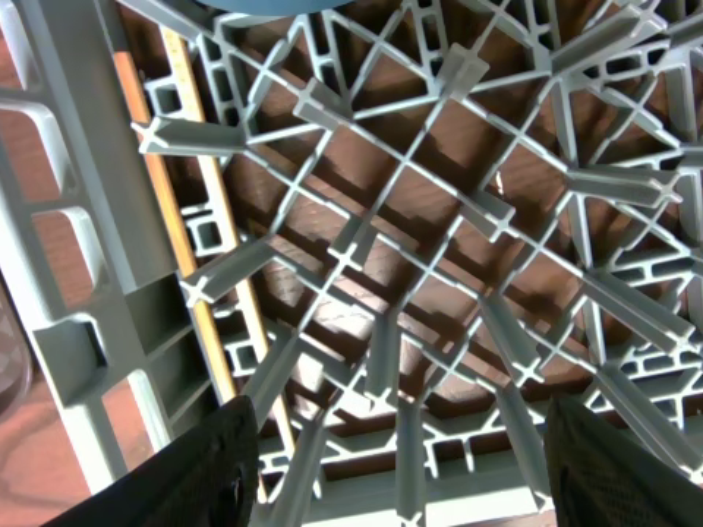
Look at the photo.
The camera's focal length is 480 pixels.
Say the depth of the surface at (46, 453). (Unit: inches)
12.1 in.
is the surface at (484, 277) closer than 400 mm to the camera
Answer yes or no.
Yes.
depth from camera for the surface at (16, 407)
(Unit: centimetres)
28.8 cm.
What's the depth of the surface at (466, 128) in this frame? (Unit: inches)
9.2 in.
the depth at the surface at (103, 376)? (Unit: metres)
0.190 m.
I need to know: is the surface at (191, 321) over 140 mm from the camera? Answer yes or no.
Yes.
